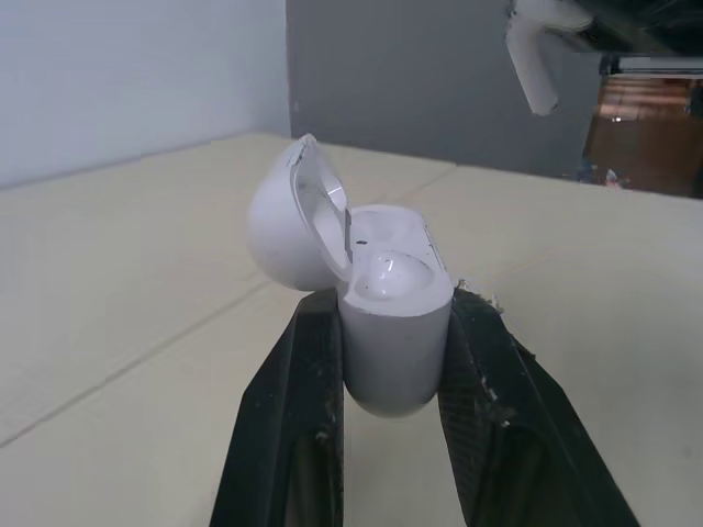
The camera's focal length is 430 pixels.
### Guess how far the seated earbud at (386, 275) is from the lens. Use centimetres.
8 cm

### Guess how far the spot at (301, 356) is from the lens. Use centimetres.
7 cm

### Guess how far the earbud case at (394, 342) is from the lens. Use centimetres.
7 cm

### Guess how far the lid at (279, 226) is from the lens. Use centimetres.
7 cm

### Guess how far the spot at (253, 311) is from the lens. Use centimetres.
28 cm

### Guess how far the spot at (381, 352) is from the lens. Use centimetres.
7 cm

